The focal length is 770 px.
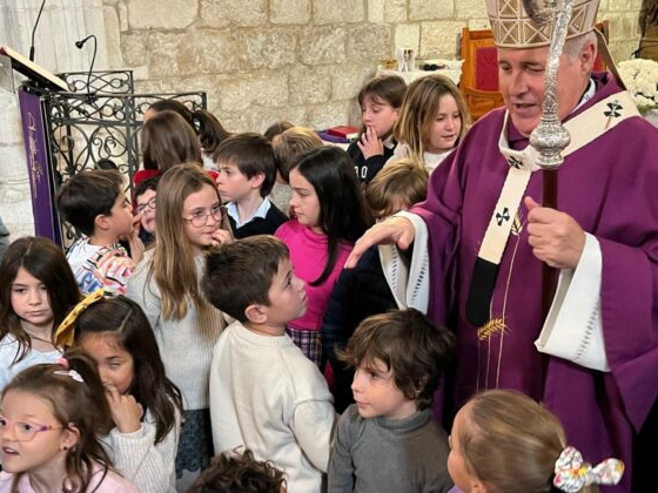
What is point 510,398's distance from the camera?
1.53m

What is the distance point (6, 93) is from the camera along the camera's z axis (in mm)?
5341

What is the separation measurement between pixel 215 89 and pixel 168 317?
4491 millimetres

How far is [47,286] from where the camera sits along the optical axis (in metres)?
2.34

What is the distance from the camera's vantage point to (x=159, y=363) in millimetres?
2234

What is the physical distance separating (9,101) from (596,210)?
4.55 meters

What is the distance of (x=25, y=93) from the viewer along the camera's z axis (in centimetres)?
402

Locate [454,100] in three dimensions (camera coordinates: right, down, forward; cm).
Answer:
(58, -68, 357)

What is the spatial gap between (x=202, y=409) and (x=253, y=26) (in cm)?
480

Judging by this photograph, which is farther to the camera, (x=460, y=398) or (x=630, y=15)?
(x=630, y=15)

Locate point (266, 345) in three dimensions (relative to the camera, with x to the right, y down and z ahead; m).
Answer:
(-0.18, 0.28, 2.15)

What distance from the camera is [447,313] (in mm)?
2336

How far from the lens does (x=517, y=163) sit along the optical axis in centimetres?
202

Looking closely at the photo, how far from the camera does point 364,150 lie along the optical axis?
13.0 feet

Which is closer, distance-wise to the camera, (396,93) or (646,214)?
(646,214)

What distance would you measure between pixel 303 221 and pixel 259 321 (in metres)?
0.54

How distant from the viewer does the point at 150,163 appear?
3474mm

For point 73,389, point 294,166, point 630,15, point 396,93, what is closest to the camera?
point 73,389

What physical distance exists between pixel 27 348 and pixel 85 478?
25.3 inches

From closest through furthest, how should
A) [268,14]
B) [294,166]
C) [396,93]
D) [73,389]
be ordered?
[73,389] < [294,166] < [396,93] < [268,14]

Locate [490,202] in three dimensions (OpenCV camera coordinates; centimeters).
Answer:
(46, -13, 217)

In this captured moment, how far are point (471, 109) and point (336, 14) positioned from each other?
156 centimetres
